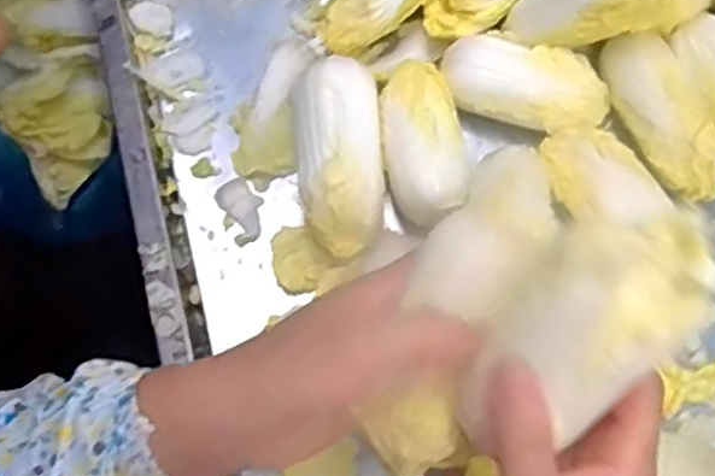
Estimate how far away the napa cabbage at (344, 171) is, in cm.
50.7
